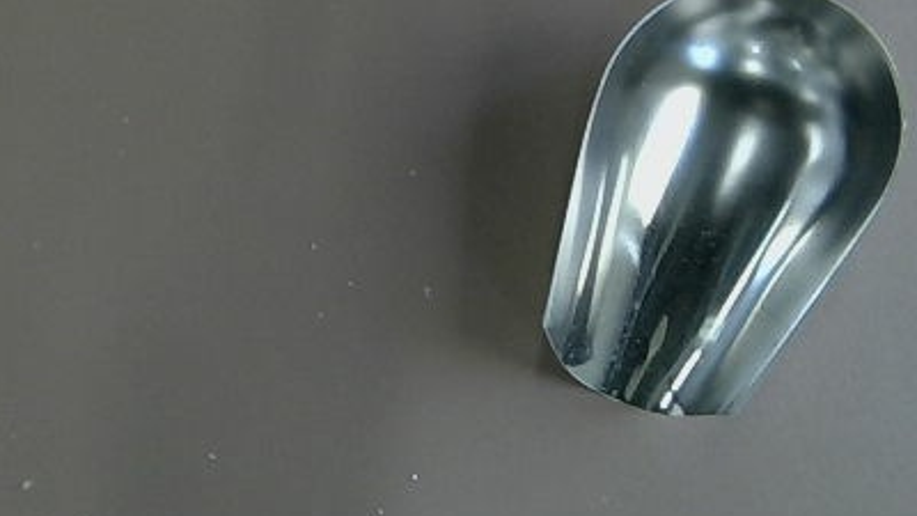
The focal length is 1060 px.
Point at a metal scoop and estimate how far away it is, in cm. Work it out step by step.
Position in the image: (737, 163)
Opposite edges: (650, 14), (900, 110)
Size in pixels = sqrt((900 - 650)^2 + (110 - 14)^2) = 268 px
Real size: about 8.4 cm
Depth = focal length * real size / size in pixels = 1060 * 8.4 / 268 = 33.2 cm
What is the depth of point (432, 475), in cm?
36.3
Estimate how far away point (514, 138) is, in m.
0.378
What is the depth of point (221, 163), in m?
0.379
